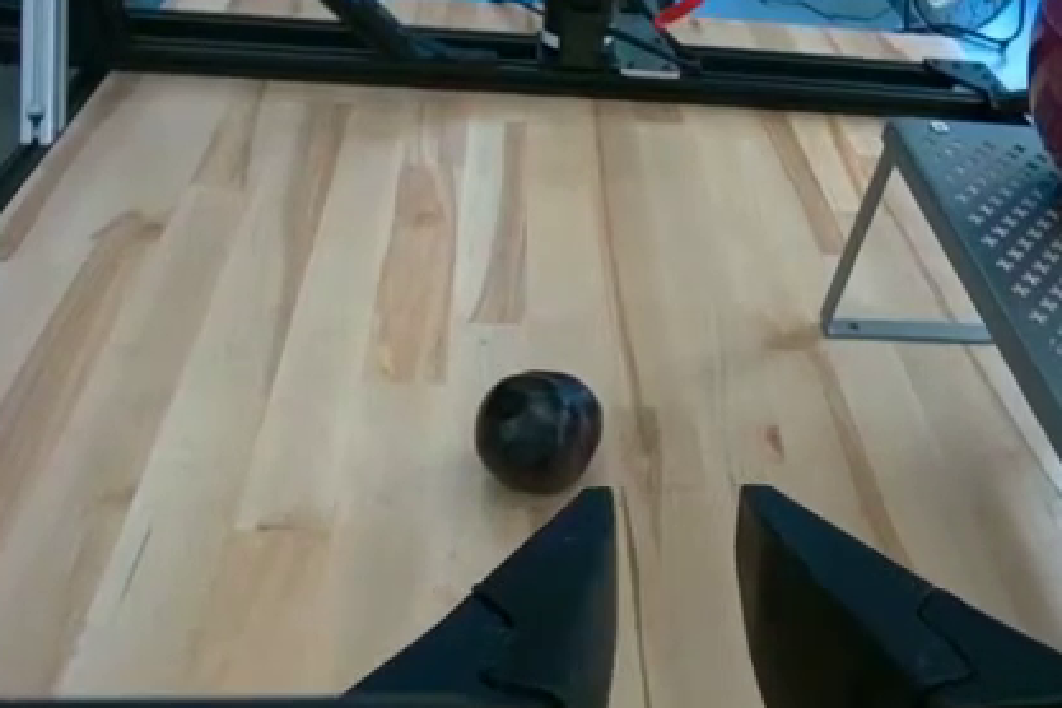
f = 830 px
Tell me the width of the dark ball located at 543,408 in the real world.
0.056m.
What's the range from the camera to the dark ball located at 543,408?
0.365m.
